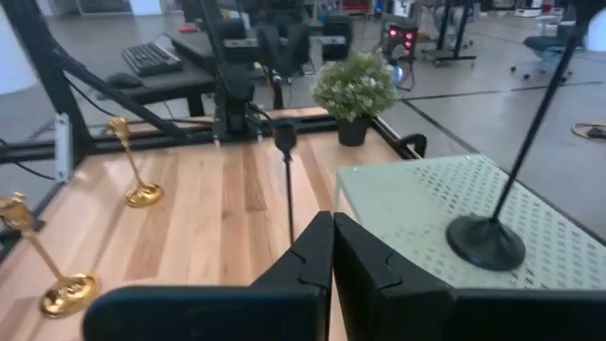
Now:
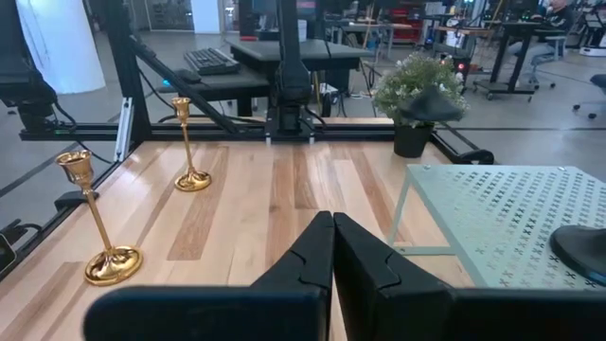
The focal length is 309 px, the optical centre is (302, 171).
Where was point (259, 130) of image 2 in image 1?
[206, 133]
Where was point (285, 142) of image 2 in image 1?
[234, 142]
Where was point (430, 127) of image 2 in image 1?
[368, 116]
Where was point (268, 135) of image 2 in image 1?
[216, 138]
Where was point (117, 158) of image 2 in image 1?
[61, 179]
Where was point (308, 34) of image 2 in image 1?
[251, 23]
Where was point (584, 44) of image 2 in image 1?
[519, 5]
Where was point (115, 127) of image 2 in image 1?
[52, 145]
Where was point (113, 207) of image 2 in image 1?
[62, 234]
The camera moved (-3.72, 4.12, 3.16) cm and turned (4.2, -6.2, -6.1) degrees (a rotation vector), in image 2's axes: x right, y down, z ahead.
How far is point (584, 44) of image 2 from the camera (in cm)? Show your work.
In image 1: (519, 5)
Lens distortion: small
With the camera's turn undone = (519, 5) rotated by (-4.2, 6.2, 6.1) degrees = (581, 47)
Parallax in x = 581 - 584 = -3 px, too small to triangulate
Depth ≈ 450.2 cm
